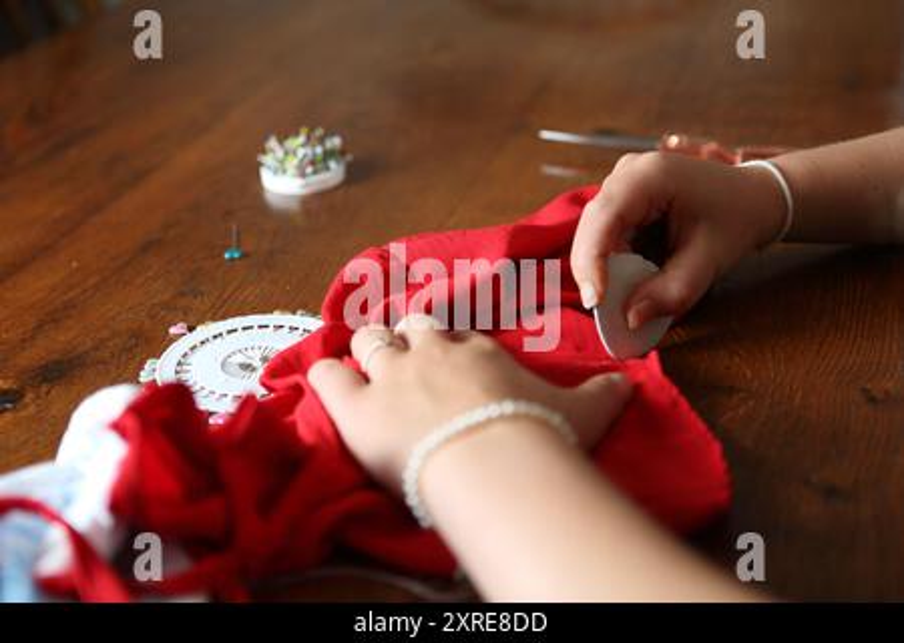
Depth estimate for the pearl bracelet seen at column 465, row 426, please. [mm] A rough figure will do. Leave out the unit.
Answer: 609
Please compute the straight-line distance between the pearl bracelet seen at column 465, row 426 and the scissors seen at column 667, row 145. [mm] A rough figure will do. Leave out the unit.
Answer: 390
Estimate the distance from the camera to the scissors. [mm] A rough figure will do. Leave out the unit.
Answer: 950
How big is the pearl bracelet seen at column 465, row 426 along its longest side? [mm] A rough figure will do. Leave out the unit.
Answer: 60
